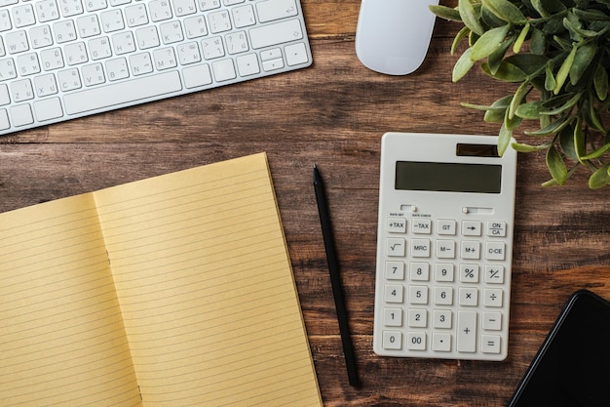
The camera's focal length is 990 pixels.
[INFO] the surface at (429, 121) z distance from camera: 78.4 centimeters.
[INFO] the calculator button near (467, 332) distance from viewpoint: 76.9 centimeters.
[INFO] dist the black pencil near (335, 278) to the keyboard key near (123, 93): 22.0 centimeters.
